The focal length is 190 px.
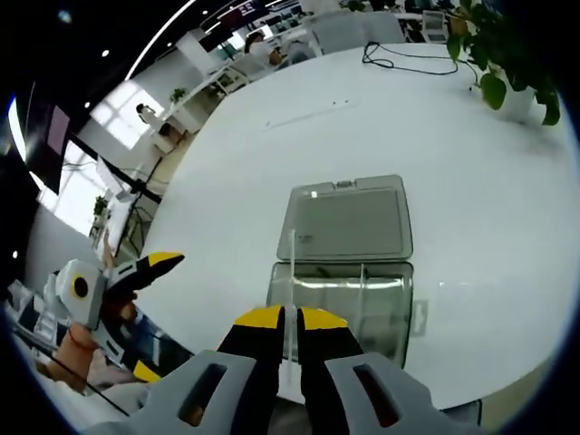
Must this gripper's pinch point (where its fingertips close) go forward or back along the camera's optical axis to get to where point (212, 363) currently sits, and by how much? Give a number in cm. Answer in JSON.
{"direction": "back", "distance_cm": 7.8}

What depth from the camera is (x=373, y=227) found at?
0.700ft

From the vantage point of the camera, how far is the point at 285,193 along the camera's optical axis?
0.339 m

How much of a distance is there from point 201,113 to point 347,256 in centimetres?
406.7

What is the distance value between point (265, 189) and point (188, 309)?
0.292 metres

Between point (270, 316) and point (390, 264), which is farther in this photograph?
point (390, 264)

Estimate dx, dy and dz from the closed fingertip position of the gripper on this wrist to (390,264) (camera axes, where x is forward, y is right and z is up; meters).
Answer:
(0.050, 0.099, 0.018)

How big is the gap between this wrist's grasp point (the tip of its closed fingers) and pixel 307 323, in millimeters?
41

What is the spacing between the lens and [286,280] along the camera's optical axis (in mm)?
232

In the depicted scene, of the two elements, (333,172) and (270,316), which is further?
(333,172)

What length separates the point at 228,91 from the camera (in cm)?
310.3

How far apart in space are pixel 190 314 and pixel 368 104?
0.596 metres

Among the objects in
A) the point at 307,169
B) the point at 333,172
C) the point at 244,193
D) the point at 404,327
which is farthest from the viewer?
the point at 244,193

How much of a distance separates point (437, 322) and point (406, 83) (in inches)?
20.91

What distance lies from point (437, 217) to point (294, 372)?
27.6cm

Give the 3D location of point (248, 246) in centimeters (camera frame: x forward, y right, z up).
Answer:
(32.4, -7.2, -4.2)

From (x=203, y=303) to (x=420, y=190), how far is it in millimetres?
412

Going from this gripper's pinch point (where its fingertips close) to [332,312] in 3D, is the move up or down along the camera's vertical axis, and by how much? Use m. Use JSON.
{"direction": "down", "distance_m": 0.050}

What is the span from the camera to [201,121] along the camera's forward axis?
3.136m

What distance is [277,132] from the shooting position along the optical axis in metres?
0.450

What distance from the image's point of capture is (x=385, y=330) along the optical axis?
17.4cm

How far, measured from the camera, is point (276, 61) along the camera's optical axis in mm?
1472

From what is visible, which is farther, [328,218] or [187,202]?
[187,202]

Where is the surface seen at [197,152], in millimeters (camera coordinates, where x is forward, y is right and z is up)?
(674, -376, 279)

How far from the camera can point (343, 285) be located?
0.730 feet

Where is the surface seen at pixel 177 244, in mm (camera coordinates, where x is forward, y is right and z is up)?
(441, -298, -59)

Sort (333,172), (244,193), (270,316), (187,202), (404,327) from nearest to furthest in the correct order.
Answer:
(270,316) < (404,327) < (333,172) < (244,193) < (187,202)
